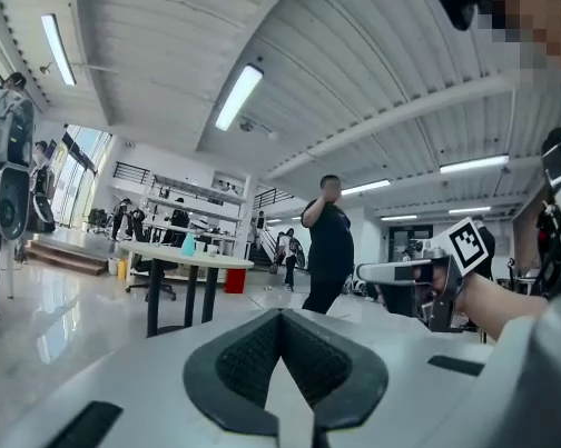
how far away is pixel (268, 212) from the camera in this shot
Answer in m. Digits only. 6.37
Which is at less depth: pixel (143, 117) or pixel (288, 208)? pixel (143, 117)
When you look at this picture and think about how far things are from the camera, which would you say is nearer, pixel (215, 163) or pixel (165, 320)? pixel (165, 320)
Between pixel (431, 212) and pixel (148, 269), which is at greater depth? pixel (431, 212)
